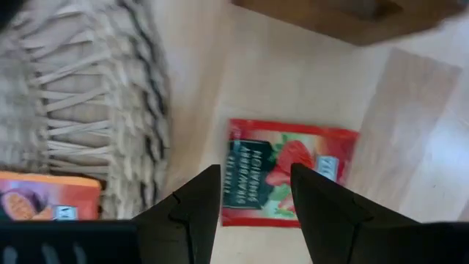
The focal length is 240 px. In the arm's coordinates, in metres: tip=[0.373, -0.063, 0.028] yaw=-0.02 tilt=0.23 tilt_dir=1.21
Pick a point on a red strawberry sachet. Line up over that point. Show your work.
Red strawberry sachet: at (271, 145)
Where the gripper would land: (249, 160)
Offset right in the image ≈ 0.013 m
Offset up in the image ≈ 0.009 m
Image right, in the arm's axes = (cos(yaw), sin(yaw)) = (cos(-0.02), sin(-0.02)) = (1.000, -0.020)
Image up, in the arm's axes = (-sin(yaw), cos(yaw)) = (0.020, 1.000)
Move = offset right × image right + offset up × image up = 0.013 × (1.000, -0.020) + 0.009 × (0.020, 1.000) = (0.013, 0.009) m
New position = tip + move = (0.373, -0.063) + (0.013, 0.009) = (0.386, -0.054) m
Distance to move = √(0.013² + 0.009²) = 0.016 m
Lined up before the move (within 0.02 m)? 0.016 < 0.02, so yes
